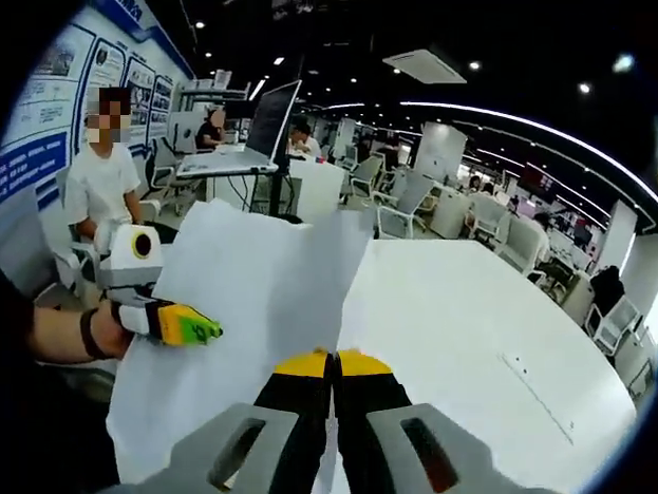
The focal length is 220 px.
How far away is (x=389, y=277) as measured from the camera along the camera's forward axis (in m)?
0.450

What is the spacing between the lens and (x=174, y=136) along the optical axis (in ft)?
9.872

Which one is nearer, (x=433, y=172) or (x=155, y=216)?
(x=155, y=216)

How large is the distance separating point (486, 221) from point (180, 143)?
212.21 inches

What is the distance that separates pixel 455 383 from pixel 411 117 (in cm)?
572.2

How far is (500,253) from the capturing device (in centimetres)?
181.3

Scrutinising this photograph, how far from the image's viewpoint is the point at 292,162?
1796mm

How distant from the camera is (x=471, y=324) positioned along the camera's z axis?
350 mm

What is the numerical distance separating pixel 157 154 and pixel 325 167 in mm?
1956

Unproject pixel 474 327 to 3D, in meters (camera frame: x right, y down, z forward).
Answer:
(0.280, 0.154, 0.341)

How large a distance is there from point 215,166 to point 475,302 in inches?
28.19

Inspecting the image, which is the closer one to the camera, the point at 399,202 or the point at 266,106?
the point at 266,106

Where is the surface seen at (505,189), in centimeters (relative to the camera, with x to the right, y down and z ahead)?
(337.8, -113.3, 317.6)

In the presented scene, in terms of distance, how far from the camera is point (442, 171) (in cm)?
445.6

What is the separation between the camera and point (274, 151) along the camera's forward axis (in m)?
0.516

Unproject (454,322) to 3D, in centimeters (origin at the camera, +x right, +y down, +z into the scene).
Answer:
(23.3, 13.9, 34.9)

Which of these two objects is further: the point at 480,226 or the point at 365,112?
the point at 365,112

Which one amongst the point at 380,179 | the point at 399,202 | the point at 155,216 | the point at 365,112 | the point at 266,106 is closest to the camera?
the point at 266,106

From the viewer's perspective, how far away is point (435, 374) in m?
0.244

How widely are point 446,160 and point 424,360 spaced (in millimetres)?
5346

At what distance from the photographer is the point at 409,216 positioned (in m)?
1.784

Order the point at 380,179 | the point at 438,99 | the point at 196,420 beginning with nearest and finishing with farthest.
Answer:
the point at 196,420
the point at 380,179
the point at 438,99

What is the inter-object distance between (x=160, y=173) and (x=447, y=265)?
8.916 feet
